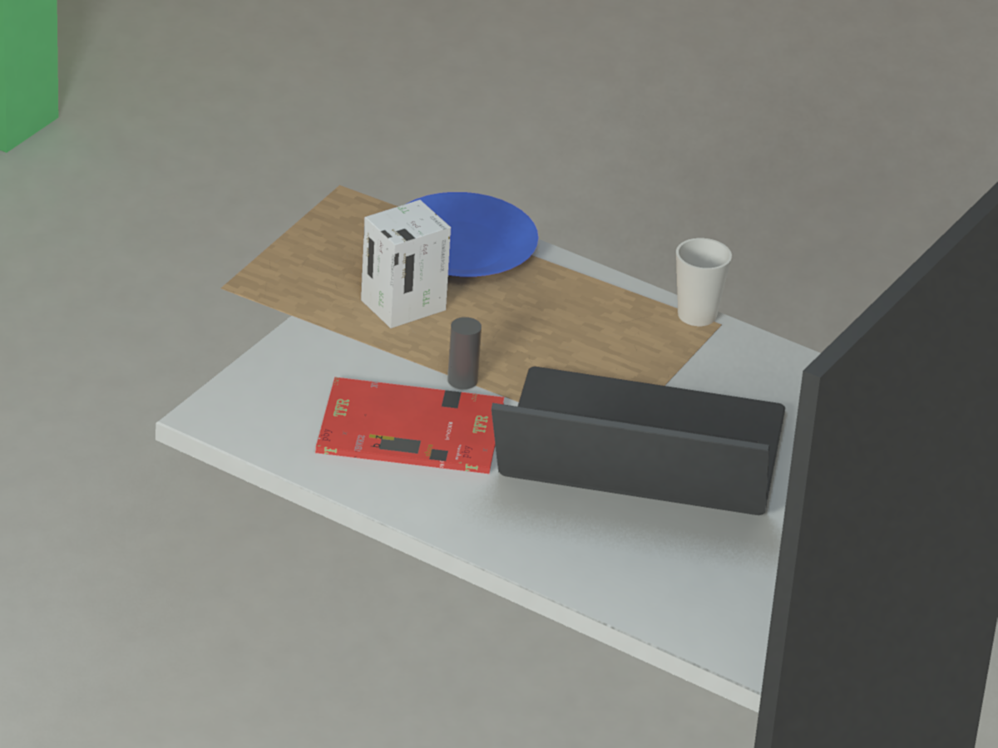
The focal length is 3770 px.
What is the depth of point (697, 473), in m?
4.234
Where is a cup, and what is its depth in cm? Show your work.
Pixel: (701, 279)
Opposite edges: (704, 238), (704, 325)
Size in pixels = 325 - 238 = 87 px
Real size ≈ 10.6 cm
Depth = focal length * real size / size in pixels = 3770 * 10.6 / 87 = 459.3 cm
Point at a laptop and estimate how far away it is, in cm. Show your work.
Pixel: (639, 447)
Opposite edges: (491, 416), (775, 460)
Size in pixels = sqrt((775 - 491)^2 + (460 - 416)^2) = 287 px
Real size ≈ 31.8 cm
Depth = focal length * real size / size in pixels = 3770 * 31.8 / 287 = 417.7 cm
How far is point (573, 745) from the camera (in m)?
5.248
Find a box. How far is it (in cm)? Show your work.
Pixel: (405, 263)
Opposite edges: (403, 323), (408, 203)
Size in pixels = sqrt((408 - 403)^2 + (323 - 203)^2) = 120 px
Real size ≈ 14.5 cm
Depth = focal length * real size / size in pixels = 3770 * 14.5 / 120 = 455.5 cm
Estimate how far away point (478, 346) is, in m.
4.457
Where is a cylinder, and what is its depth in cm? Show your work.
Pixel: (464, 352)
Opposite edges: (462, 389), (466, 317)
Size in pixels = sqrt((466 - 462)^2 + (389 - 317)^2) = 72 px
Real size ≈ 8.9 cm
Depth = focal length * real size / size in pixels = 3770 * 8.9 / 72 = 466.0 cm
